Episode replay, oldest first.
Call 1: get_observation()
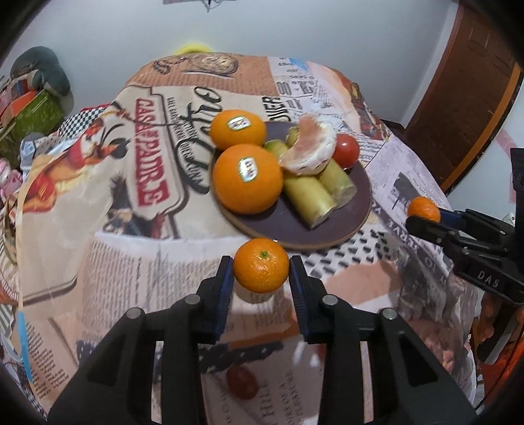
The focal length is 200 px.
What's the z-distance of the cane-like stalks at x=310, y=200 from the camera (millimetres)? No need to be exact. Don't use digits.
one hundred eighty-two millimetres
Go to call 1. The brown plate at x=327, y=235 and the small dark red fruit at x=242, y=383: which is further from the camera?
the brown plate
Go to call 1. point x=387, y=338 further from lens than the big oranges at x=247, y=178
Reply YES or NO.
NO
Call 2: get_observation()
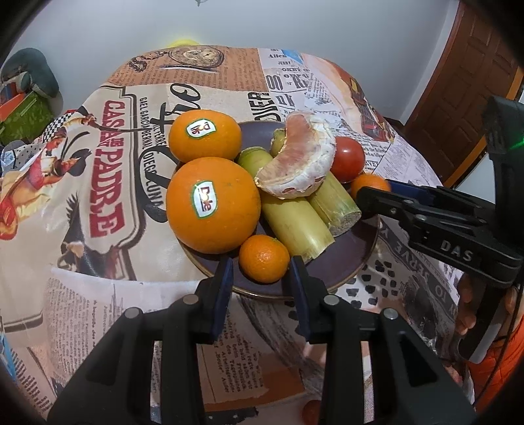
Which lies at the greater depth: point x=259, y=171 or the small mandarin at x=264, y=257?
point x=259, y=171
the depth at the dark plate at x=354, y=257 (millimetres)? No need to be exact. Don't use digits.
one hundred forty-nine millimetres
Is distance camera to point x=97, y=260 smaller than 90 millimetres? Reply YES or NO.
NO
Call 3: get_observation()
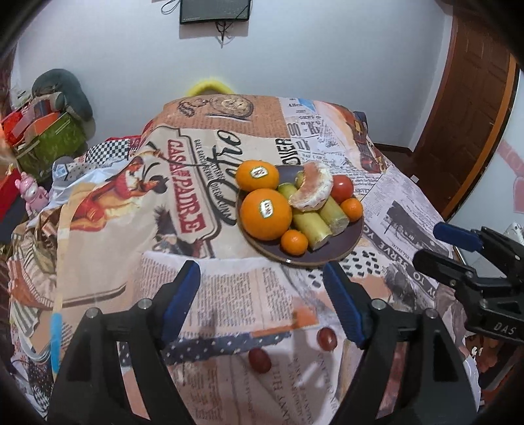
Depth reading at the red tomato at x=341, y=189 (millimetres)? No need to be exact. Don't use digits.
two hundred eighty-six millimetres
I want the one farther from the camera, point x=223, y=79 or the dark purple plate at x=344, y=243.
point x=223, y=79
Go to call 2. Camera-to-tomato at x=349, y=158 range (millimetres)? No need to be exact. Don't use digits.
one hundred sixty-seven millimetres
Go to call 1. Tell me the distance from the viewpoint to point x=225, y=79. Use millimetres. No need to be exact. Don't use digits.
three hundred seventy-eight millimetres
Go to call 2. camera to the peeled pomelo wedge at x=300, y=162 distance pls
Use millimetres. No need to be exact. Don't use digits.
one hundred thirty-four millimetres
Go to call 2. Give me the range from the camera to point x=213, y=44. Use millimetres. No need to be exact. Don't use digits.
eight hundred twenty-two millimetres
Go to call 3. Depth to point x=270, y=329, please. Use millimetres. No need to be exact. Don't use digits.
one hundred eighty-five millimetres
